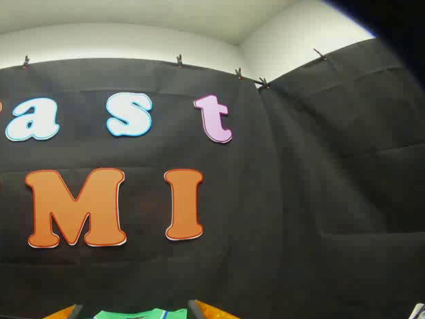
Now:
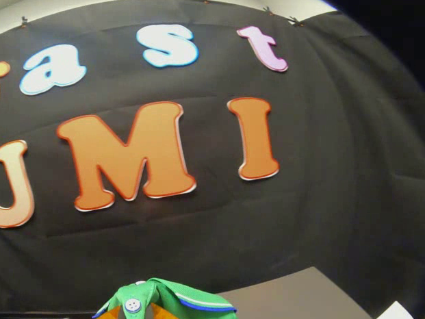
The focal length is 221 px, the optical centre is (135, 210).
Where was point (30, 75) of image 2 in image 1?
[15, 121]
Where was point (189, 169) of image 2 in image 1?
[123, 226]
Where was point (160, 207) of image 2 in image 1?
[95, 253]
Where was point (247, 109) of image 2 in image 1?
[180, 180]
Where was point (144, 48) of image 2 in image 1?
[109, 116]
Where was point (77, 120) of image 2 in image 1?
[42, 173]
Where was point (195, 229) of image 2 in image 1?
[121, 275]
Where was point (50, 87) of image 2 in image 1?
[28, 137]
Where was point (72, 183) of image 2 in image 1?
[28, 223]
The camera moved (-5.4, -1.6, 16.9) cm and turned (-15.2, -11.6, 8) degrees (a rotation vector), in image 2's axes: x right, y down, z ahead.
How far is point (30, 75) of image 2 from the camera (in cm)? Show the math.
Match in image 1: (15, 121)
Lens distortion: too large to triangulate
Estimated depth ≈ 59.3 cm
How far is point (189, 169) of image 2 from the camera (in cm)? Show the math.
Match in image 1: (123, 226)
Lens distortion: too large to triangulate
Estimated depth ≈ 68.2 cm
